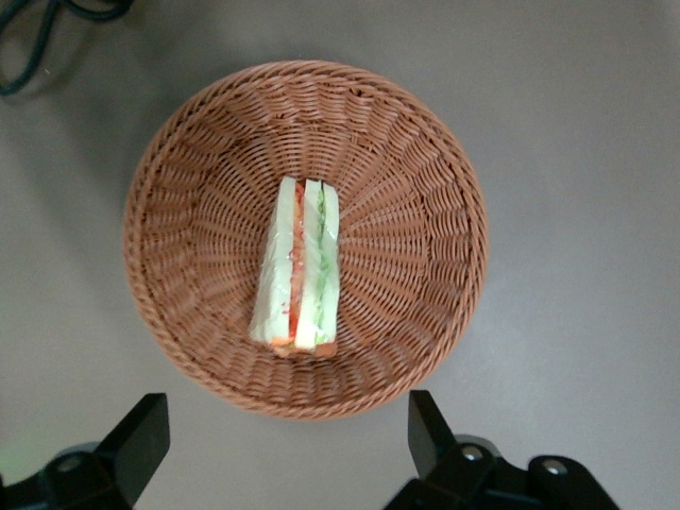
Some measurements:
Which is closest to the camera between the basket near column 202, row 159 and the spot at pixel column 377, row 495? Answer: Checking the basket near column 202, row 159 against the spot at pixel column 377, row 495, the one with less depth is the basket near column 202, row 159.
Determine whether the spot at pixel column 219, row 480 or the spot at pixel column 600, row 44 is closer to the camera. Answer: Depth-wise, of the spot at pixel column 219, row 480 and the spot at pixel column 600, row 44, the nearer is the spot at pixel column 600, row 44.
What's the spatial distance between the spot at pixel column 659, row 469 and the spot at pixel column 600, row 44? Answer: Going straight from the spot at pixel column 659, row 469 to the spot at pixel column 600, row 44 covers 41.6 centimeters.
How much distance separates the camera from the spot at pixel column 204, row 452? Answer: Along the camera's viewing axis, the spot at pixel column 204, row 452 is 42.0 centimeters out.
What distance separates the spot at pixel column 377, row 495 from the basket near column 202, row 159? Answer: distance from the spot at pixel column 377, row 495 to the basket near column 202, row 159 is roughly 37.3 centimeters
